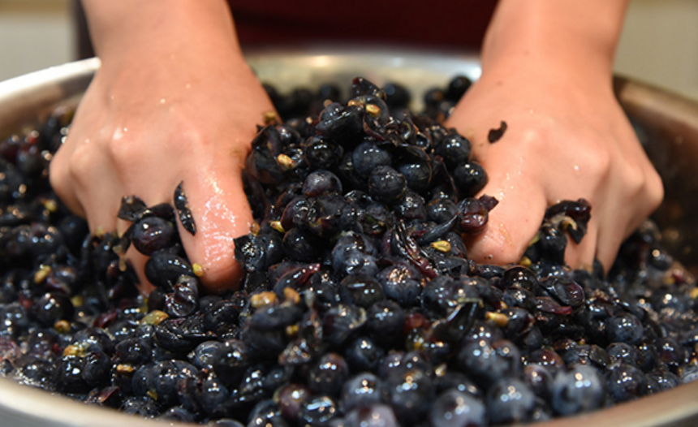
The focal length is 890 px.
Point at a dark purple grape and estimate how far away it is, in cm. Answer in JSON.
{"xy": [489, 360], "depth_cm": 26.4}
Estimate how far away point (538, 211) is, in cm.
34.4
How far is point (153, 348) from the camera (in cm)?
31.6
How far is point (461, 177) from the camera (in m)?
0.34
